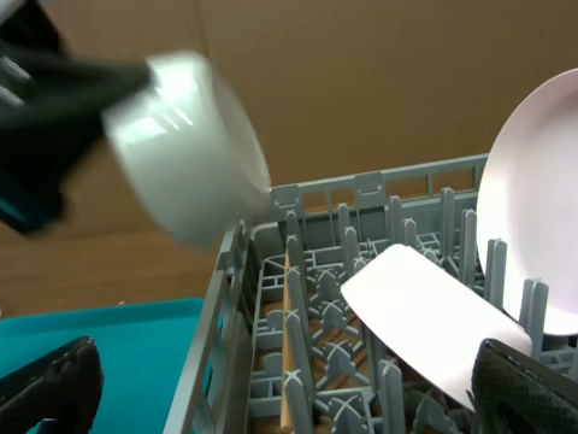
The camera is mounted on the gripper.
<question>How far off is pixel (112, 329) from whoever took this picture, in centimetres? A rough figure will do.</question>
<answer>Roughly 42 centimetres from the viewpoint.</answer>
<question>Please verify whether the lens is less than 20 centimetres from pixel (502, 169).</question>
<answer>No</answer>
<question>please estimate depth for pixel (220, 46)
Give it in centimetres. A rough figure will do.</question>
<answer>About 53 centimetres.</answer>
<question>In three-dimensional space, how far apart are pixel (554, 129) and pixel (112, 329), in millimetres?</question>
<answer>Somewhere around 453 millimetres.</answer>
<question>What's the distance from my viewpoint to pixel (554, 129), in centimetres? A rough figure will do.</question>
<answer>I'd say 30 centimetres.</answer>
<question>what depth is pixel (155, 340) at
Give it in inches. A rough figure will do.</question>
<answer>Its depth is about 15 inches.</answer>
